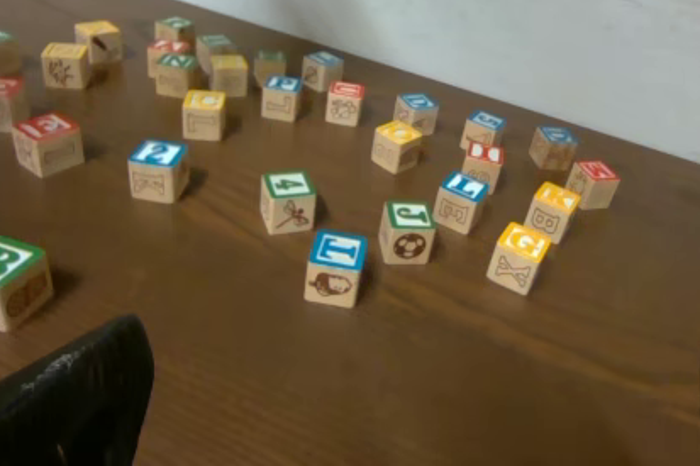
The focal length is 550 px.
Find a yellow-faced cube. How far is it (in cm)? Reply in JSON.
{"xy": [521, 248], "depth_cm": 35.8}
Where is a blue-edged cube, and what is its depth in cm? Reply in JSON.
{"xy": [336, 256], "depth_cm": 31.5}
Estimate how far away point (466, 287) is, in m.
0.361
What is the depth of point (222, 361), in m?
0.279
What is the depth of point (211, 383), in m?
0.267
